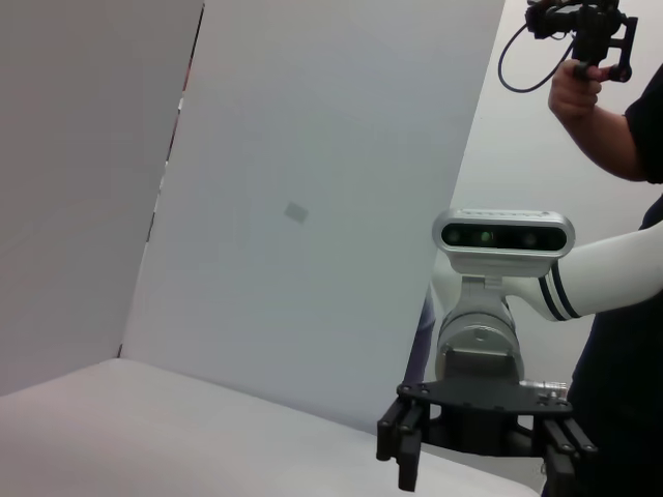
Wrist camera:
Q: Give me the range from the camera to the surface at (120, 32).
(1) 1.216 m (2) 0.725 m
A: 2
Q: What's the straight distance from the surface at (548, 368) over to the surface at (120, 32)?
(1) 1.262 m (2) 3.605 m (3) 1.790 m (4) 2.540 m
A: 3
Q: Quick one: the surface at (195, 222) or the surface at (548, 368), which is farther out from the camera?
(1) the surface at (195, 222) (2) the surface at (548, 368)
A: 2
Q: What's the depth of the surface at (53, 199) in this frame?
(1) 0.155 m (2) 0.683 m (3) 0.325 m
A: 2
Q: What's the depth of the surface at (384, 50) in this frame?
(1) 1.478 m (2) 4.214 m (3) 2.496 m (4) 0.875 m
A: 4
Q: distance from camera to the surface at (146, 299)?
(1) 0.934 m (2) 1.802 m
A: 1
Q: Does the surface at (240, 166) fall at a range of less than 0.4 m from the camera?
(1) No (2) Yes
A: 1
